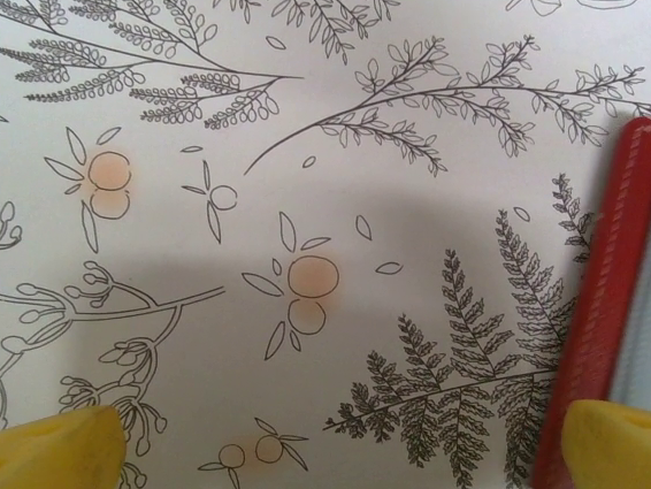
Question: From this vantage point, how far off is the card holder at pixel (597, 316) (centimetres)? Digits only.
Answer: 11.4

Question: Q: in the tool frame, how should the end effector translate to align with the card holder at pixel (597, 316) (centimetres)? Digits only. Positive means right and up.
Answer: (6.5, 0.9)

